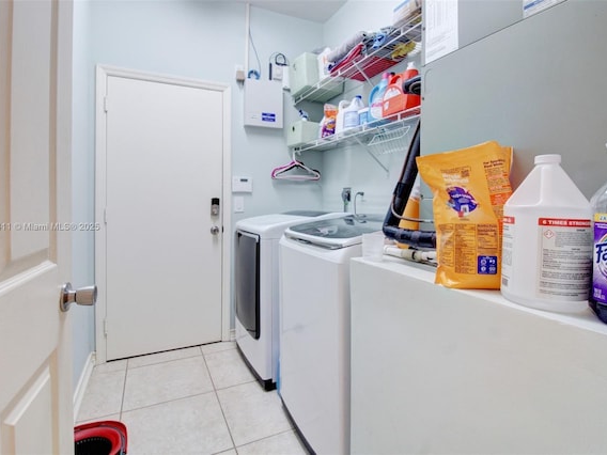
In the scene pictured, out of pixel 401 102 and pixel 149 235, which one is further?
pixel 149 235

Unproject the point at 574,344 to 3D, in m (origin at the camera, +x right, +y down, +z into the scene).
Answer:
(0.42, 0.18, 0.47)

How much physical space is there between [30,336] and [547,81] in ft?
3.89

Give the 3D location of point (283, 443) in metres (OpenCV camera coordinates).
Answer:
(-0.10, 1.09, 1.53)

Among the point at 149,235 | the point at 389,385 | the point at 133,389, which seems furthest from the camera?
the point at 149,235

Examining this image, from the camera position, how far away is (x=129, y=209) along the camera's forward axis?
237 cm

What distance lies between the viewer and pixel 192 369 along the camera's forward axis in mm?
2237

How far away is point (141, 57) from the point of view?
7.84ft

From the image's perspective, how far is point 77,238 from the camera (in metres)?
1.86

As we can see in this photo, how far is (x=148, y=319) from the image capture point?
2.45m

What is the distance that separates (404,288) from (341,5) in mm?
2817

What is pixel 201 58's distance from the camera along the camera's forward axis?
2.57m

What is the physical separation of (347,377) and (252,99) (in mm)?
2371

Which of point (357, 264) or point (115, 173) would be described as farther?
point (115, 173)

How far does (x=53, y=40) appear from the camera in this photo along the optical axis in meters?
0.68

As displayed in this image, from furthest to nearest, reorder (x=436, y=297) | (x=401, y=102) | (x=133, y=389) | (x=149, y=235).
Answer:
(x=149, y=235), (x=133, y=389), (x=401, y=102), (x=436, y=297)

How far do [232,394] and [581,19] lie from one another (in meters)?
2.24

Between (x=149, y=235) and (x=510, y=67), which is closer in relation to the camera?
(x=510, y=67)

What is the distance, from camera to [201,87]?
8.37 feet

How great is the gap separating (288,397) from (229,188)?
1.72 metres

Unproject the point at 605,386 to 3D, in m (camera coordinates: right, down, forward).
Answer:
(0.43, 0.23, 0.43)

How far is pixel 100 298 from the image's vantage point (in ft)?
7.61

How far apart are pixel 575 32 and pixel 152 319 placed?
2.81m
